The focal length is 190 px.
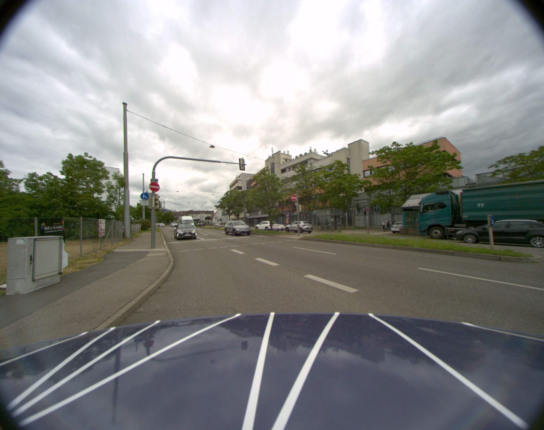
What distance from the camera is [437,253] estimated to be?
25.1ft

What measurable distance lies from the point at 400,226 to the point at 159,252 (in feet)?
80.6

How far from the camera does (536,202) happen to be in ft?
37.8

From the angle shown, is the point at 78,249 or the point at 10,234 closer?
the point at 78,249

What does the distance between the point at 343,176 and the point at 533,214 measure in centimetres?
2872

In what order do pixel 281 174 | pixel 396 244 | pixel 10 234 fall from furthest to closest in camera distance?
pixel 281 174, pixel 10 234, pixel 396 244

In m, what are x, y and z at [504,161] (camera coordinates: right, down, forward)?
(26.08, -6.29, 21.50)

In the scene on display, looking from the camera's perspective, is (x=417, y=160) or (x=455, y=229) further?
(x=417, y=160)

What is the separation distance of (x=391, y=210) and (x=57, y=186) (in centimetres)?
4384

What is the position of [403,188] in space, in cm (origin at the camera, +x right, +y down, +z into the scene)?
(2111, -460, 3086)

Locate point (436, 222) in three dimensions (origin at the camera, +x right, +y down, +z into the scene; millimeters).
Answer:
(13219, 450, 15486)

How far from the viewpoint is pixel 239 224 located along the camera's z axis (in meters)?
22.0

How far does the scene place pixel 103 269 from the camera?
6288 millimetres

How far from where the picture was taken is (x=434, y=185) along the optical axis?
82.8ft

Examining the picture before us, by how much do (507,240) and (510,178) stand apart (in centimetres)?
1994

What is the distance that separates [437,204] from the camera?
1547 cm

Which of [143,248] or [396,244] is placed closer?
[396,244]

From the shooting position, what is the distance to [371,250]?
9.50 meters

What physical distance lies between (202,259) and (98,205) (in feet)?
37.9

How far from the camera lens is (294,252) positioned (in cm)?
975

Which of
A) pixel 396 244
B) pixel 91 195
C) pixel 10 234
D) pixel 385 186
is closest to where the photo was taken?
pixel 396 244

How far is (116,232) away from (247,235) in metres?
11.6

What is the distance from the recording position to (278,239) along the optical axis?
1527 centimetres
